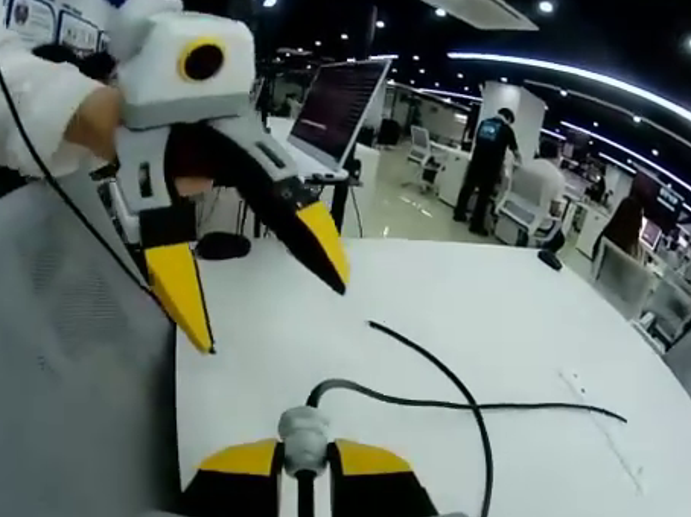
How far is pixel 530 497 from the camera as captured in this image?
9.28 inches

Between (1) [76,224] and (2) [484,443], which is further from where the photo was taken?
(2) [484,443]

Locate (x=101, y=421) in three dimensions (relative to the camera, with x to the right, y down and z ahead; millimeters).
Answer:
(-201, 131, 182)

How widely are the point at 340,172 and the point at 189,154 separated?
1.438 ft

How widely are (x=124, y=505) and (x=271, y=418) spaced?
172 mm

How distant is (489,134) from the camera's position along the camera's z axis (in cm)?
294.0

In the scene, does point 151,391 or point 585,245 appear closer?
point 151,391

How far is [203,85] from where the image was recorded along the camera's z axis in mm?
142

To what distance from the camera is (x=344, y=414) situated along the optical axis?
12.18 inches

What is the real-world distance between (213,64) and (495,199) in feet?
11.402

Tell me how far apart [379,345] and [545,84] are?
19.970ft

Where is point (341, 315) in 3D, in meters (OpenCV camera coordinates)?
(-0.005, 0.083, 0.461)

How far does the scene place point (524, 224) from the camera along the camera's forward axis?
97.44 inches

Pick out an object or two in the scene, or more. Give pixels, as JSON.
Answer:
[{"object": "cable gland", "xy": [306, 440]}]

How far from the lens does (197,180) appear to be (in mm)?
180

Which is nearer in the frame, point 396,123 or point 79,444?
point 79,444

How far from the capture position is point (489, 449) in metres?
0.294

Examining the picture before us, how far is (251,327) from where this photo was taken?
399 millimetres
